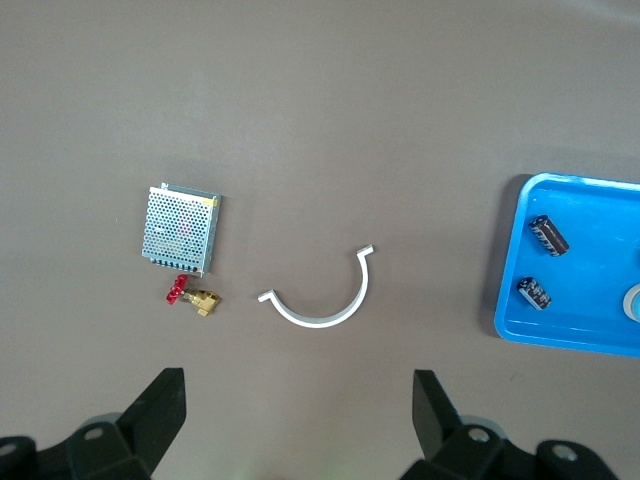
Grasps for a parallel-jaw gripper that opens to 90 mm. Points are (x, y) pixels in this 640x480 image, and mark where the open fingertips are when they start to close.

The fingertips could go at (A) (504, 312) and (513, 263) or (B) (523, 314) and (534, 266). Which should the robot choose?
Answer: B

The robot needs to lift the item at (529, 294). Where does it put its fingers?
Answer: [[516, 301], [541, 280]]

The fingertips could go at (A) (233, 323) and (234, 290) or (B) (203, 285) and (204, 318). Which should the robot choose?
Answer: B

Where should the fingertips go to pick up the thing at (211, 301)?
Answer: [[188, 305], [202, 285]]

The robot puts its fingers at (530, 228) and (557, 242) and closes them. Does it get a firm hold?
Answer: No

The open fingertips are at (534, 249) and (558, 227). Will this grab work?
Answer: Yes

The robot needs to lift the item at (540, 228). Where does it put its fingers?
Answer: [[530, 213], [556, 257]]

